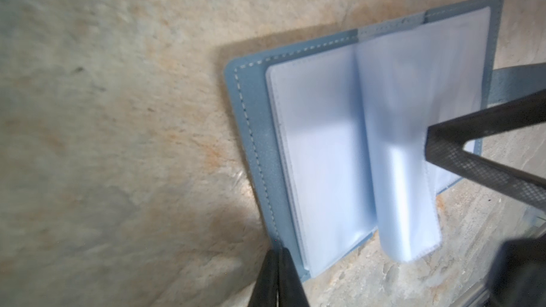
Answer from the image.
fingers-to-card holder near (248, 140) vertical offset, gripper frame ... Up 54 millimeters.
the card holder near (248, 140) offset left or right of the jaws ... Left 10 millimeters.
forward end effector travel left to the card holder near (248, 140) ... 9 millimeters.
